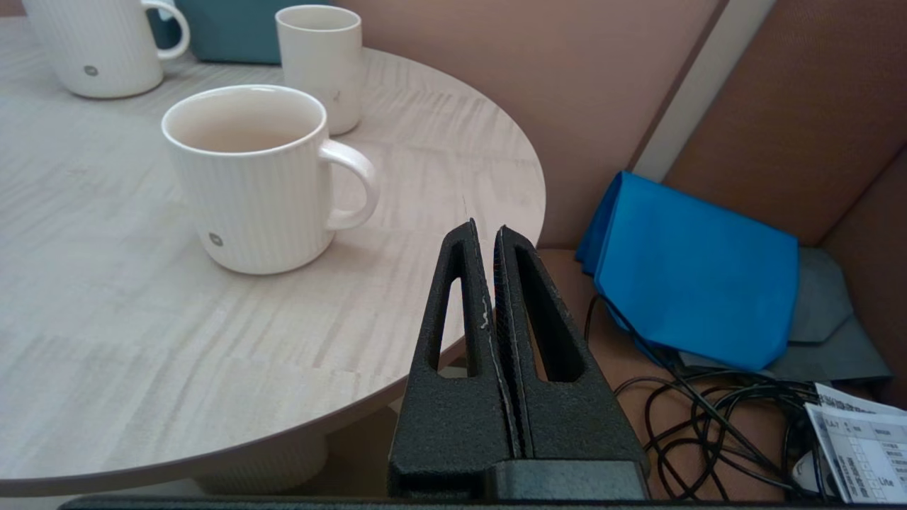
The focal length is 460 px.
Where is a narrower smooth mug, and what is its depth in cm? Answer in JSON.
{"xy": [259, 190], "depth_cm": 24.8}
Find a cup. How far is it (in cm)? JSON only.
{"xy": [105, 55], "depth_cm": 42.4}
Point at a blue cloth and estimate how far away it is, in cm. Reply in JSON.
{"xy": [691, 266], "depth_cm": 62.3}
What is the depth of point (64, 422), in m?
0.223
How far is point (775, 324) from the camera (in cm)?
59.0
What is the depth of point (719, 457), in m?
0.519
